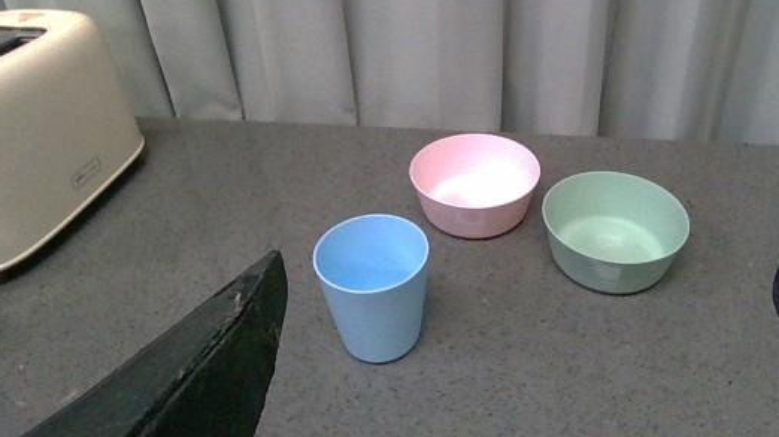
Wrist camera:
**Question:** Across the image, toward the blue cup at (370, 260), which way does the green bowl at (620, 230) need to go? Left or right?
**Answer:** left

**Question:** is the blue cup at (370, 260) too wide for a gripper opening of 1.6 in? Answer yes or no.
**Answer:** yes

